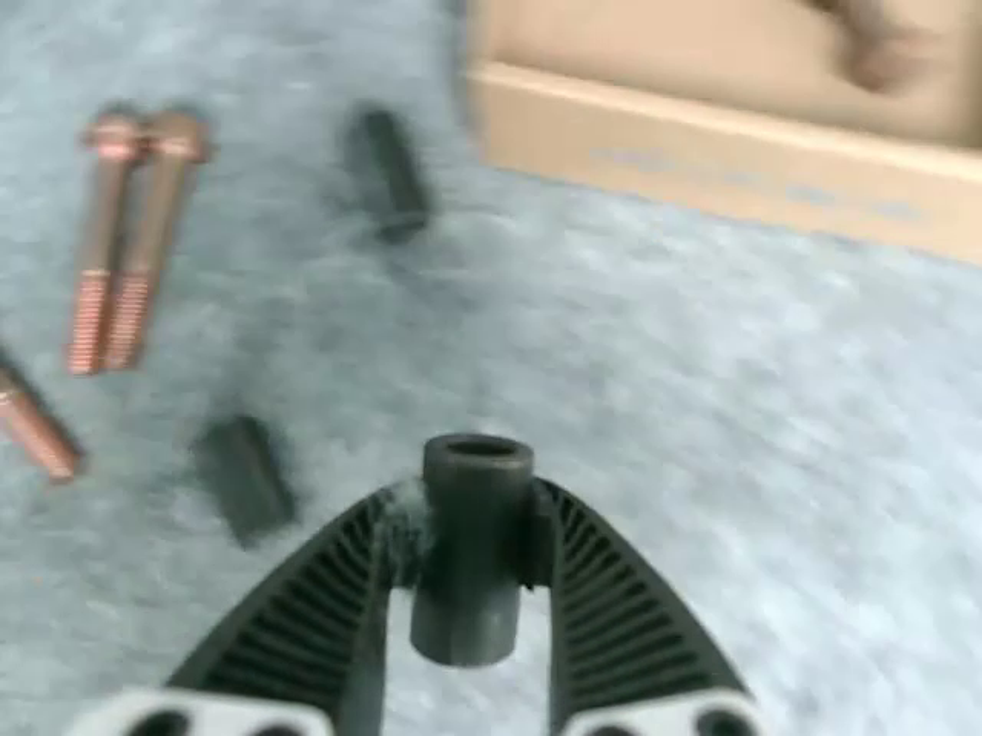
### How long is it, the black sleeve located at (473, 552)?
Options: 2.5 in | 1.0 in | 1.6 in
1.6 in

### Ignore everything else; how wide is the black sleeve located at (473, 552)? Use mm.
19 mm

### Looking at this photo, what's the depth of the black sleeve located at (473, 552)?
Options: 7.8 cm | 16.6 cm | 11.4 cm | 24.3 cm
11.4 cm

